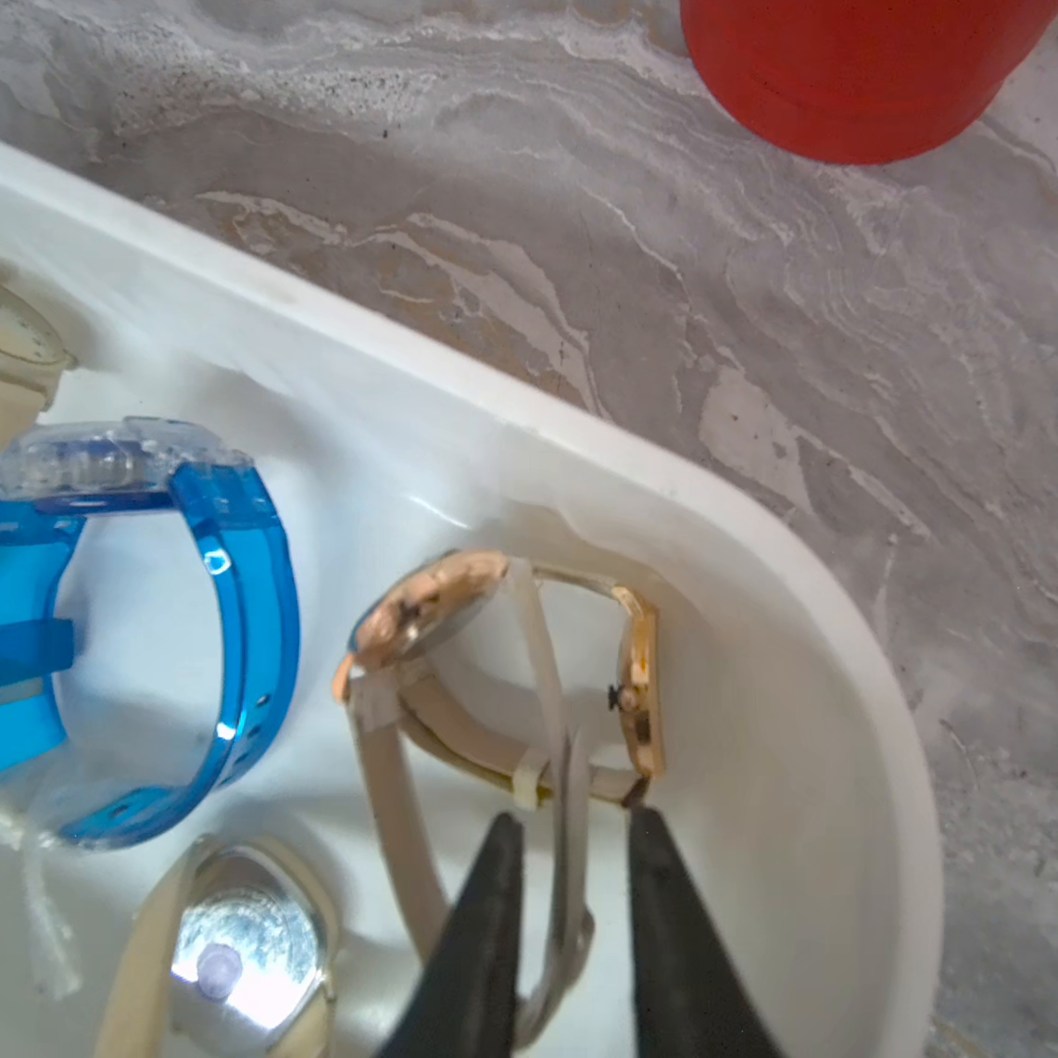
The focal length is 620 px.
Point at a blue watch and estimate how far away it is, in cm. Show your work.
Location: (71, 472)
Opposite edges: (59, 834), (186, 423)
Apparent span = √((186 − 59)² + (834 − 423)²) = 430 px
True span ≈ 8.0 cm
Depth = focal length × true span ÷ apparent span = 620 × 8.0 ÷ 430 = 11.5 cm
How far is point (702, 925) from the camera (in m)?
0.071
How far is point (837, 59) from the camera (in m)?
0.141
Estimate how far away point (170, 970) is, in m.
0.121
